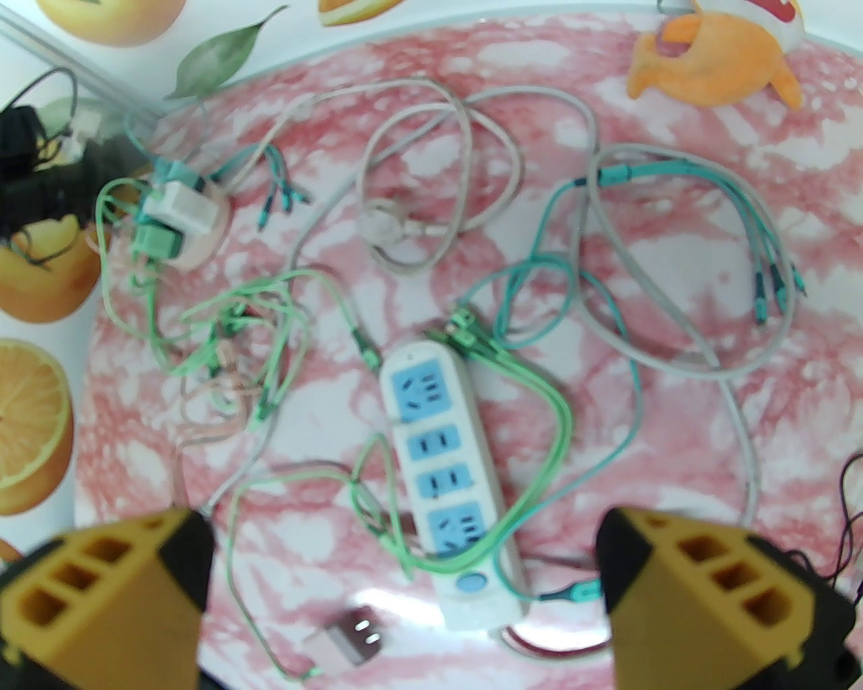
What do the fingertips have to move, sideways, up/down and forward/back, to reach the loose pinkish plug at (343, 642)? Measure in inches. Leave out the unit. Positive means right and down and forward.
Answer: [-1.8, 9.1, 2.6]
Along the gripper's pointing direction, how far is the fingertip plane from the white power strip? Measure in inches. Leave out the unit.
Answer: 5.4
I'm aiming for the round pink socket: left or right from here?
Answer: left
In 3D, how far are the fingertips from the white plug at (182, 205)? Measure in inches. Leave out the unit.
Answer: 14.9
How much approach distance remains between the fingertips and the round pink socket? Measure in inches. Leave out the unit.
Answer: 13.7
How far laterally do the gripper fingers have to travel to be aligned with the white power strip? Measure in inches. Leave out the unit. Count right as positive.
Answer: 0.7
